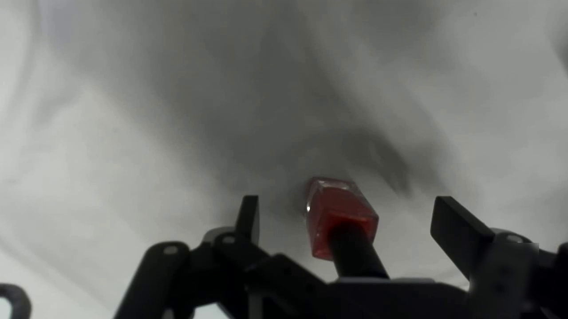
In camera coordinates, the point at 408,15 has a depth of 16.1cm.
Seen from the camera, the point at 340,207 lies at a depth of 15.3cm.
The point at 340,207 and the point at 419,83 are 7.9cm apart.
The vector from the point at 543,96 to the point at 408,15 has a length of 8.8cm.
